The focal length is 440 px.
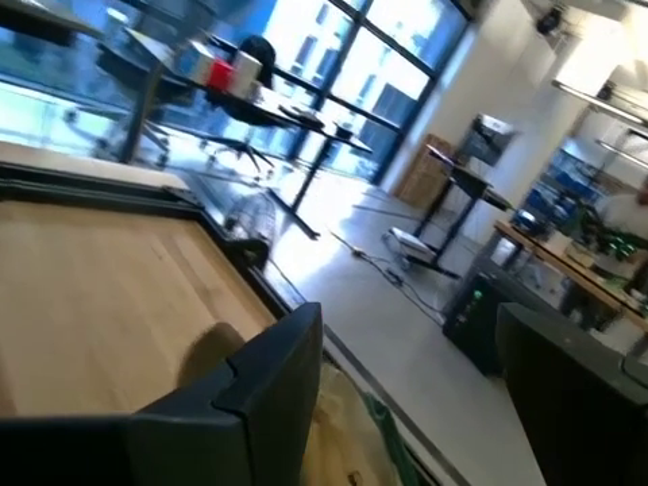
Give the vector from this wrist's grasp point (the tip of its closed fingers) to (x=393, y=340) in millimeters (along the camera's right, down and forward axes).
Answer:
(389, 557, 2450)

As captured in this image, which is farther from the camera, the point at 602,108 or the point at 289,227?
the point at 602,108

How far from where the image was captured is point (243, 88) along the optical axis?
243.4 centimetres

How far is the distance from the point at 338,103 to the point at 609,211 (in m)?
2.79

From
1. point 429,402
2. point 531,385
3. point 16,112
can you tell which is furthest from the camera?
point 16,112

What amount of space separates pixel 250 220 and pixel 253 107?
81.7 cm

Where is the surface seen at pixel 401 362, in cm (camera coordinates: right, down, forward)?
(43.1, 65.9, 238.9)

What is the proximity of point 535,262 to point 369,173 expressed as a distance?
2535 millimetres

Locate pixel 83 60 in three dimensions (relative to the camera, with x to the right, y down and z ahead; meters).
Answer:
(-1.579, -1.209, 3.080)

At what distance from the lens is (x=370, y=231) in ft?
13.40

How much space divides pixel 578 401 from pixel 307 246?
3111 millimetres

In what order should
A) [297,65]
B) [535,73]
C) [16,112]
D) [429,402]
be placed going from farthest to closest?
[535,73] → [297,65] → [16,112] → [429,402]

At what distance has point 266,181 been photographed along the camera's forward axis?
3851mm

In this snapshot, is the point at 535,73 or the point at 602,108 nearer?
the point at 602,108

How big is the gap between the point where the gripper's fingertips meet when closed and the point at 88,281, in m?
0.53

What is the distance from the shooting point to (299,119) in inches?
109.01

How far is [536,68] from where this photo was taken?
5044 mm

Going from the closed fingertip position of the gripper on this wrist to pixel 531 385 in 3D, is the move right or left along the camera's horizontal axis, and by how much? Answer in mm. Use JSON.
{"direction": "right", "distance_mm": 18}

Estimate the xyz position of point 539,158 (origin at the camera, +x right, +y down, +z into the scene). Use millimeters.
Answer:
(2454, -966, 4752)

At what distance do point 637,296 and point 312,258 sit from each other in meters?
2.22

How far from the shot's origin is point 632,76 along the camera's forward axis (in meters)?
4.60

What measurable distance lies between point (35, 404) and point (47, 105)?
10.531 ft

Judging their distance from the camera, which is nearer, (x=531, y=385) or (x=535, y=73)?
(x=531, y=385)

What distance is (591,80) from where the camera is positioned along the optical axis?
15.368 ft

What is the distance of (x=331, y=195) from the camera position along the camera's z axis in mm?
4497

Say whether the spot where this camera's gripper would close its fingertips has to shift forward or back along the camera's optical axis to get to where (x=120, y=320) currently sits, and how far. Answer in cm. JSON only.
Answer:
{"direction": "forward", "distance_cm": 40.8}

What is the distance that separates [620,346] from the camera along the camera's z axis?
2.74 metres
